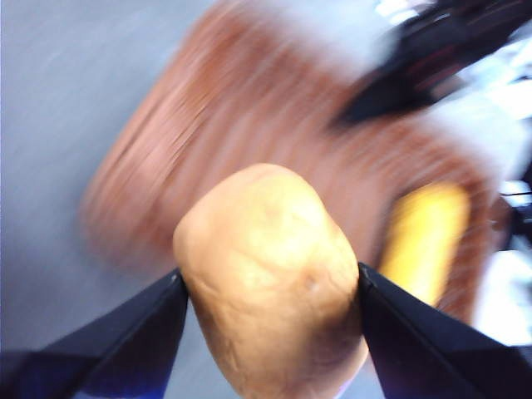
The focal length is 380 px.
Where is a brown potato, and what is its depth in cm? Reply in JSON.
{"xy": [270, 291], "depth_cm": 10.4}
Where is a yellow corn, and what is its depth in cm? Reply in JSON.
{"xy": [424, 237], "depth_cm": 33.9}
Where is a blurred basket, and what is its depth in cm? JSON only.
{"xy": [209, 141], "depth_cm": 34.6}
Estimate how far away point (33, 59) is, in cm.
45.4
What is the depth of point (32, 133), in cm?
40.3
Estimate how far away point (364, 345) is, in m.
0.123
